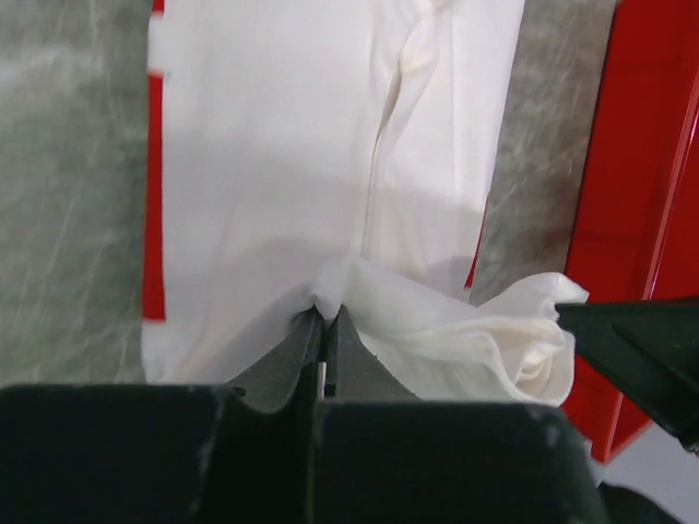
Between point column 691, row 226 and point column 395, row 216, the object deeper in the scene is point column 691, row 226.
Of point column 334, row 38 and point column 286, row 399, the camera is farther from point column 334, row 38.
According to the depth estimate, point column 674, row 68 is 32.9 centimeters from the camera.
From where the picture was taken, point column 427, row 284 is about 29.0 centimeters away.
